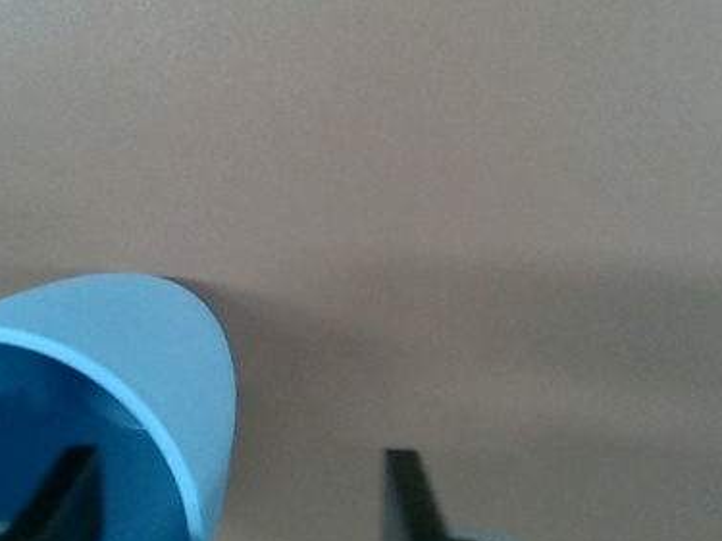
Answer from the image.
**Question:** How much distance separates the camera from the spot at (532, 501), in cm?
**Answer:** 24.3 centimeters

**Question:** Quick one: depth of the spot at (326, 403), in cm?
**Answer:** 23.6 centimeters

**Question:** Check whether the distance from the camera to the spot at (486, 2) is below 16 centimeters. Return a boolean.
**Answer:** false

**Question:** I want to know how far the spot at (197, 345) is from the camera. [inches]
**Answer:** 7.5 inches

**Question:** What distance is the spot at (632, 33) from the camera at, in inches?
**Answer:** 8.5 inches

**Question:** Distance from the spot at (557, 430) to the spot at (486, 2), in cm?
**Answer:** 13.1 centimeters

